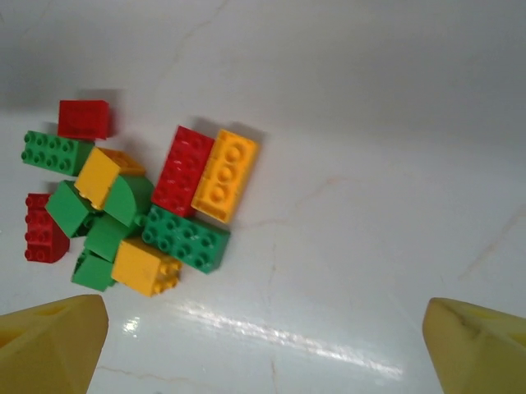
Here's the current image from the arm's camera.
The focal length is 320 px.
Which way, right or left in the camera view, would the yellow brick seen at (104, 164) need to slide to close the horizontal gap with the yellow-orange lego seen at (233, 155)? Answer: right
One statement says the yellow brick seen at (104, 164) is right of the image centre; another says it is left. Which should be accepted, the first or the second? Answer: the second
